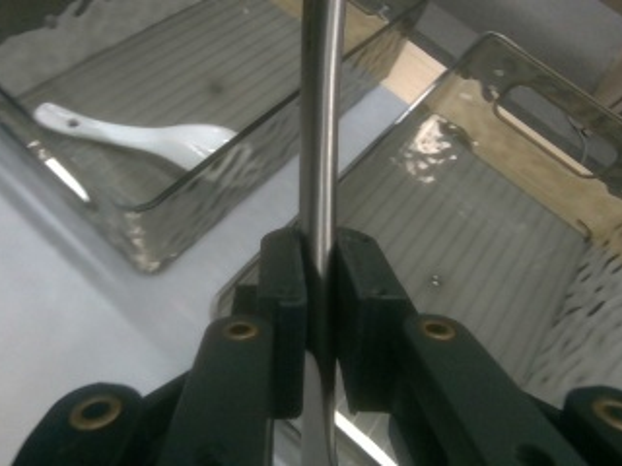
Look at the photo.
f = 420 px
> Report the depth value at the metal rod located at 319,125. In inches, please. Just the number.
3.3
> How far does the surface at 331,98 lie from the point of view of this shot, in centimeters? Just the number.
8.3
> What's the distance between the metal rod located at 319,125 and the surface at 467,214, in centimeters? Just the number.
24.6
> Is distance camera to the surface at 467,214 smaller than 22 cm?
No.
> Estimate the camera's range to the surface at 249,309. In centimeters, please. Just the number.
8.0
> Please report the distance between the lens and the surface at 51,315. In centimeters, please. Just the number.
20.2
